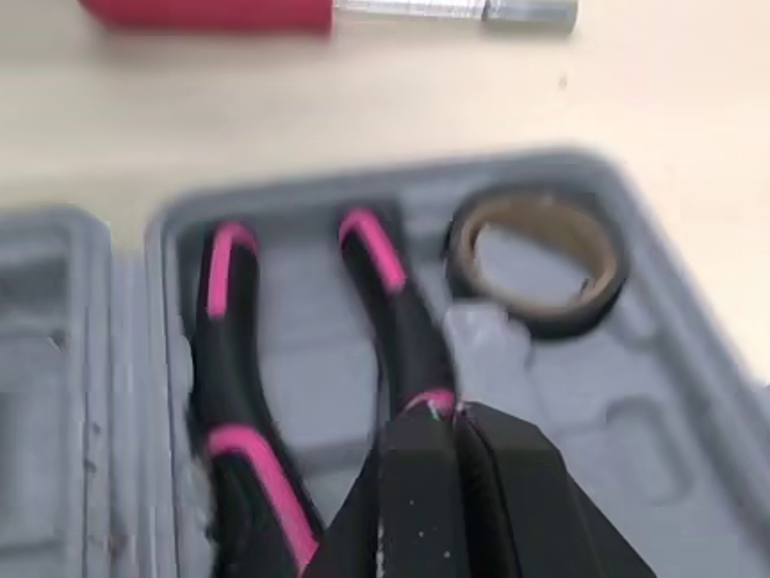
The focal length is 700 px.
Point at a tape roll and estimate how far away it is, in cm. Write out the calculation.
Pixel: (560, 220)
Edges: (457, 213), (617, 295)
Size in the image = sqrt((617 - 457)**2 + (295 - 213)**2) = 180 px
Physical size ~ 4.4 cm
Distance = focal length * physical size / size in the image = 700 * 4.4 / 180 = 17.1 cm
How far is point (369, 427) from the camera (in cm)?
14.7
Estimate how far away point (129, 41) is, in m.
0.239
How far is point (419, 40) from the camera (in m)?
0.241
